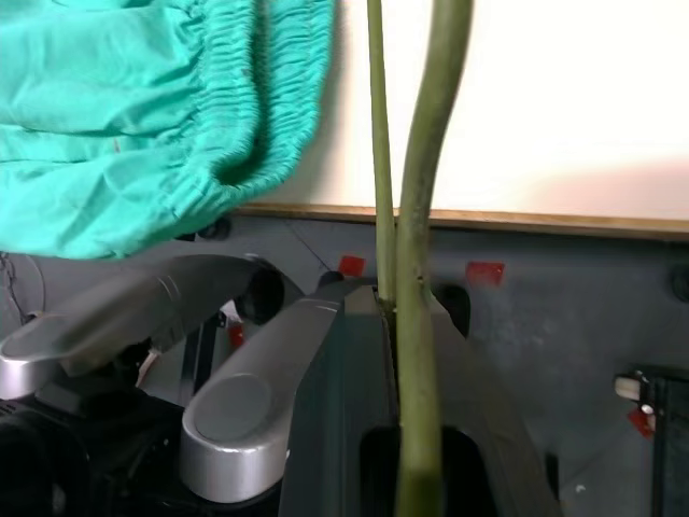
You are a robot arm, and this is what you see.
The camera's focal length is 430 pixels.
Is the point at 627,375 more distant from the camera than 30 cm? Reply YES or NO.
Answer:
YES
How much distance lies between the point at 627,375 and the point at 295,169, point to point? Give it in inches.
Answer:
Approximately 30.6 in
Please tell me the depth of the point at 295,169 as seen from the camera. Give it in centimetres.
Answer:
Approximately 15.7 cm
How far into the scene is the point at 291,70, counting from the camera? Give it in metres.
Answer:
Approximately 0.154 m
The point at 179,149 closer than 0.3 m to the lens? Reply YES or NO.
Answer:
YES
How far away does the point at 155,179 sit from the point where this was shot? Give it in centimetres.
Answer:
Approximately 15.1 cm
